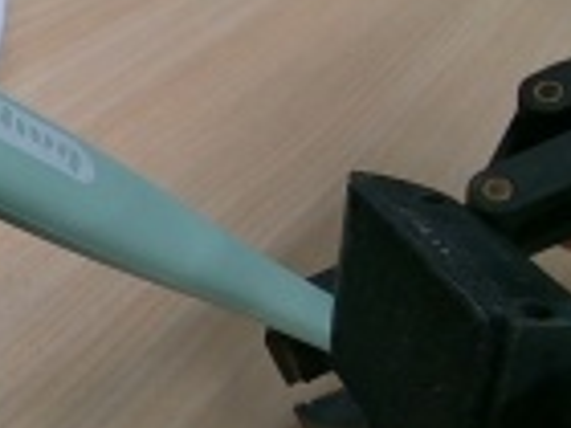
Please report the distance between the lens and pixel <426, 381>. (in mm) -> approximately 86 mm
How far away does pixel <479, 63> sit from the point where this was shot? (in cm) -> approximately 31.9 cm
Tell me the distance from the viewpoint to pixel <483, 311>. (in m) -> approximately 0.078 m
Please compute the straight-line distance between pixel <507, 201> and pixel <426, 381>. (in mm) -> approximately 87 mm
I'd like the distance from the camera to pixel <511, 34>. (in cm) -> approximately 34.5 cm
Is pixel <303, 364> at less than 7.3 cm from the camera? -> nope
